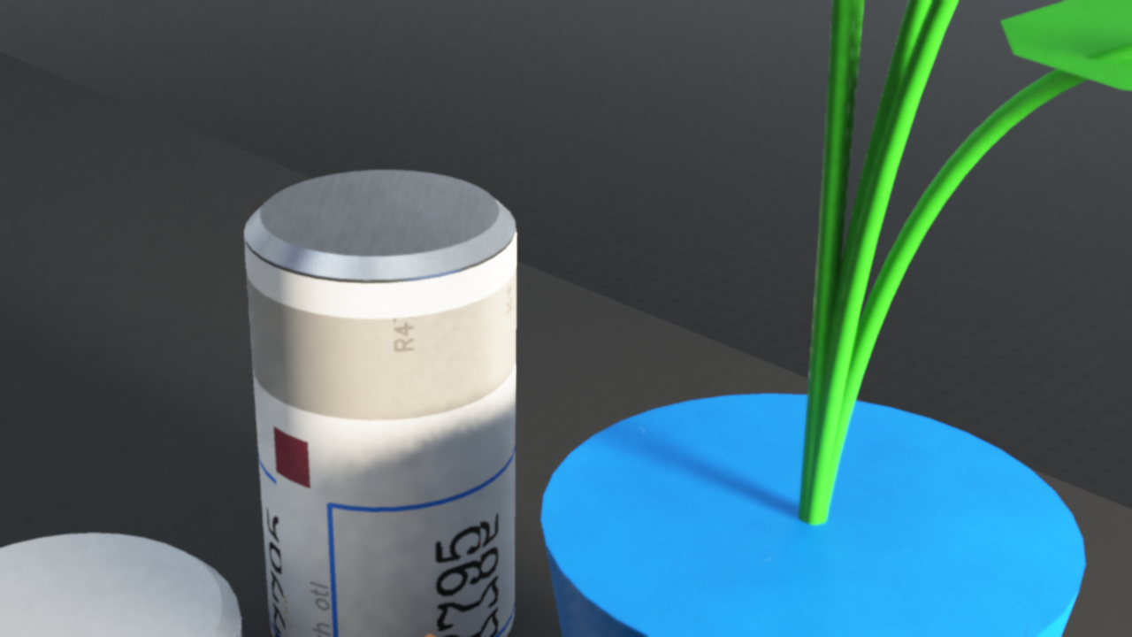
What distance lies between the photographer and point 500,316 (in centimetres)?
41.5

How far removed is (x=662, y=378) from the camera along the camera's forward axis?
610mm

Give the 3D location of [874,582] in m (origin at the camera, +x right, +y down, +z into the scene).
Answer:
(0.058, 0.049, 0.322)

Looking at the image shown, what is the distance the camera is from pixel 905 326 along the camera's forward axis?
2683 millimetres

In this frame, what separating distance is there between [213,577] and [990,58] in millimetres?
3830

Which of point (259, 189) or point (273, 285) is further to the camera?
point (259, 189)

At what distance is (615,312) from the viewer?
660mm

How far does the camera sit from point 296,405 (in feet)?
1.35

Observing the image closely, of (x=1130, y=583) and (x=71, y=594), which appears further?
(x=1130, y=583)

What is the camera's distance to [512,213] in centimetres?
308.9

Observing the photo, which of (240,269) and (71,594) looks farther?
(240,269)

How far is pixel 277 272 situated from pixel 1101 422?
2169 mm

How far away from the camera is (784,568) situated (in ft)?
1.07

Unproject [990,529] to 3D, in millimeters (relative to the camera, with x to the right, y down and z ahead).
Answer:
(84, 42, 340)

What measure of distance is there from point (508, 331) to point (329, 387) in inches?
1.84

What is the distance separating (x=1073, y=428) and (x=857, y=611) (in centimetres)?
217.4

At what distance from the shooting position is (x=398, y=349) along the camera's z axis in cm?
39.9

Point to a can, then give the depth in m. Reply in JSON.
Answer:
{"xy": [386, 405], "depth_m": 0.405}
